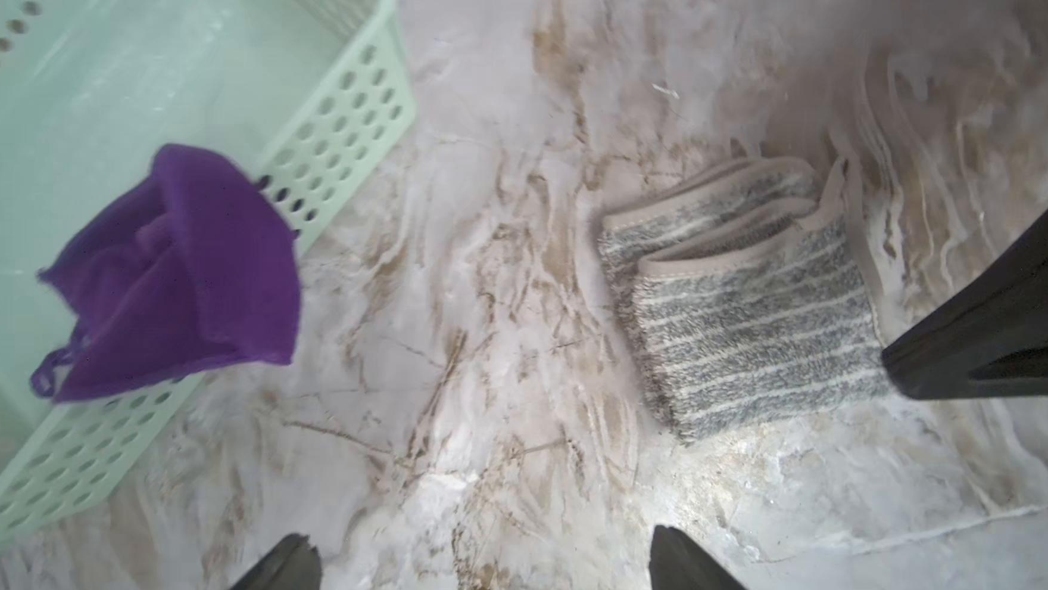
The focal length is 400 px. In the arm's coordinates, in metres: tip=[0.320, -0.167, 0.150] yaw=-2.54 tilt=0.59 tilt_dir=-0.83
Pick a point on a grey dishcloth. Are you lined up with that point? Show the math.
Grey dishcloth: pixel (747, 318)
Spot straight below the gripper: (508, 442)
Gap right in the image ≈ 0.124 m
Gap up in the image ≈ 0.062 m
Image right, in the arm's axes = (cos(yaw), sin(yaw)) = (cos(-2.54), sin(-2.54)) = (-0.824, -0.566)
Image up, in the arm's axes = (-sin(yaw), cos(yaw)) = (0.566, -0.824)
Move = gap right × image right + gap up × image up = 0.124 × (-0.824, -0.566) + 0.062 × (0.566, -0.824) = (-0.067, -0.121) m
New position = tip + move = (0.320, -0.167) + (-0.067, -0.121) = (0.253, -0.288) m
Distance to move = √((-0.067)² + (-0.121)²) = 0.138 m
Lined up (within 0.02 m)? 0.138 ≥ 0.02, so no
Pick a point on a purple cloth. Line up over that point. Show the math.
Purple cloth: pixel (175, 281)
Spot straight below the gripper: (508, 442)
Gap right in the image ≈ -0.140 m
Gap up in the image ≈ 0.075 m
Image right, in the arm's axes = (cos(yaw), sin(yaw)) = (cos(-2.54), sin(-2.54)) = (-0.824, -0.566)
Image up, in the arm's axes = (-sin(yaw), cos(yaw)) = (0.566, -0.824)
Move = gap right × image right + gap up × image up = -0.140 × (-0.824, -0.566) + 0.075 × (0.566, -0.824) = (0.158, 0.017) m
New position = tip + move = (0.320, -0.167) + (0.158, 0.017) = (0.478, -0.150) m
Distance to move = √(0.158² + 0.017²) = 0.159 m
Lined up before moving (within 0.02 m)? 0.159 ≥ 0.02, so no
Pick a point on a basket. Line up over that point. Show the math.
Basket: pixel (88, 58)
Spot straight below the gripper: (508, 442)
Gap right in the image ≈ -0.282 m
Gap up in the image ≈ 0.238 m
Image right, in the arm's axes = (cos(yaw), sin(yaw)) = (cos(-2.54), sin(-2.54)) = (-0.824, -0.566)
Image up, in the arm's axes = (-sin(yaw), cos(yaw)) = (0.566, -0.824)
Move = gap right × image right + gap up × image up = -0.282 × (-0.824, -0.566) + 0.238 × (0.566, -0.824) = (0.367, -0.037) m
New position = tip + move = (0.320, -0.167) + (0.367, -0.037) = (0.687, -0.204) m
Distance to move = √(0.367² + (-0.037)²) = 0.369 m
Lined up before moving (within 0.02 m)? 0.369 ≥ 0.02, so no
